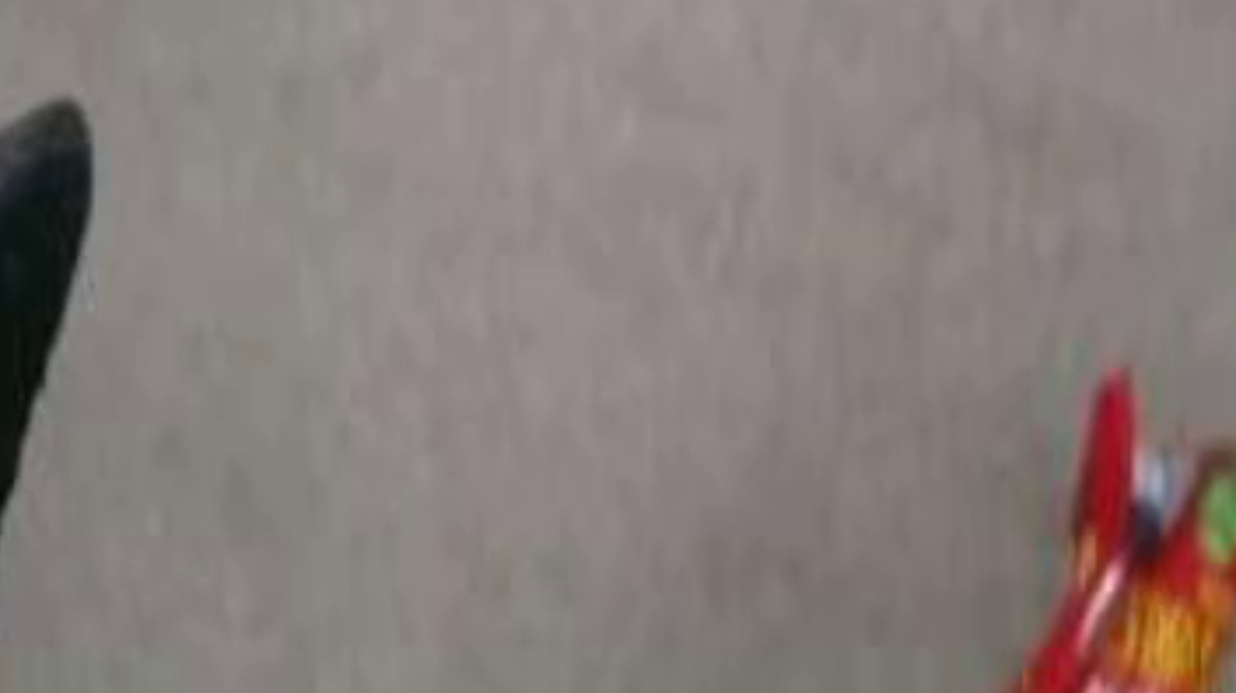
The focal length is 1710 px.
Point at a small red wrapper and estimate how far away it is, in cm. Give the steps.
Pixel: (1129, 649)
Edges: (1054, 618), (1221, 673)
Apparent size = √((1221 − 1054)² + (673 − 618)²) = 176 px
Physical size ≈ 3.1 cm
Distance from the camera = focal length × physical size ÷ apparent size = 1710 × 3.1 ÷ 176 = 30.1 cm
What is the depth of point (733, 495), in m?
0.321
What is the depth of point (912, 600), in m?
0.315
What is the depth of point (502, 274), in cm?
33.6
